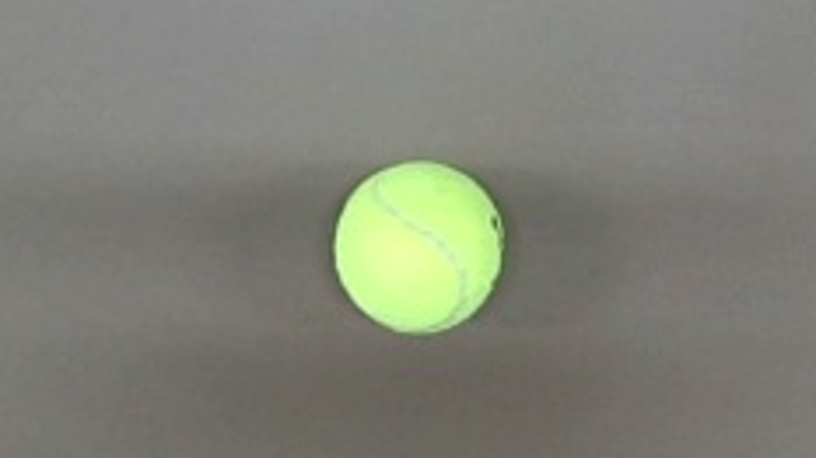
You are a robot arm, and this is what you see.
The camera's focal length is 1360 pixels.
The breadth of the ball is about 6.3 centimetres.
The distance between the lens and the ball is 47.9 centimetres.
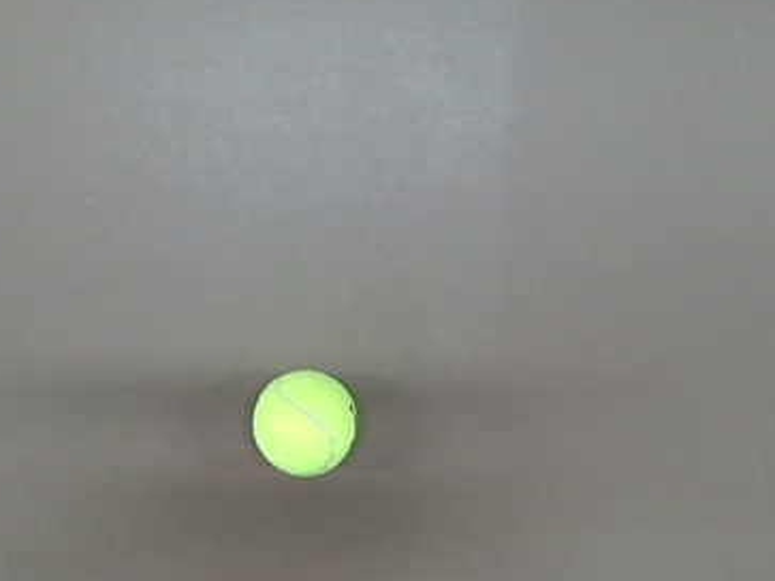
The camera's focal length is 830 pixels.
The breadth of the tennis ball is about 6.1 centimetres.
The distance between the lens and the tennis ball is 45.9 centimetres.
